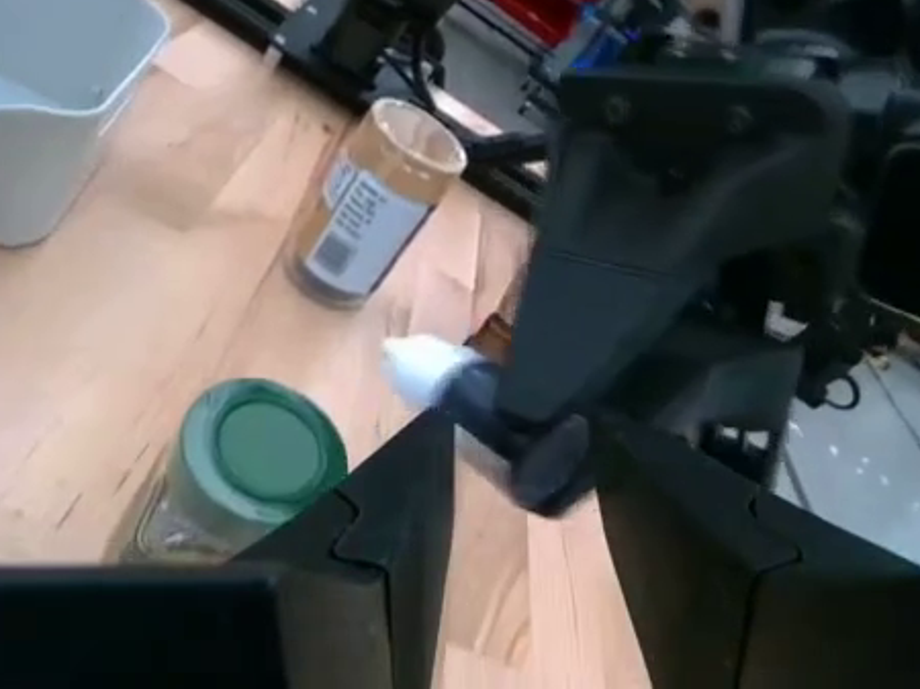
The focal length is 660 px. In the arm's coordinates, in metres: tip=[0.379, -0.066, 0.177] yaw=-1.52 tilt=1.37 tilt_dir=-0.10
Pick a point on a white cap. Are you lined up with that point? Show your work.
White cap: pixel (424, 360)
Spot straight below the gripper: (528, 442)
Error right in the picture ≈ -0.015 m
Error up in the picture ≈ 0.023 m
Picture right, in the arm's axes = (cos(yaw), sin(yaw)) = (cos(-1.52), sin(-1.52)) = (0.051, -0.999)
Picture up, in the arm's axes = (-sin(yaw), cos(yaw)) = (0.999, 0.051)
Move = error right × picture right + error up × picture up = -0.015 × (0.051, -0.999) + 0.023 × (0.999, 0.051) = (0.022, 0.016) m
New position = tip + move = (0.379, -0.066) + (0.022, 0.016) = (0.401, -0.050) m
Length of the move = √(0.022² + 0.016²) = 0.027 m
Lined up (within 0.02 m)? 0.027 ≥ 0.02, so no
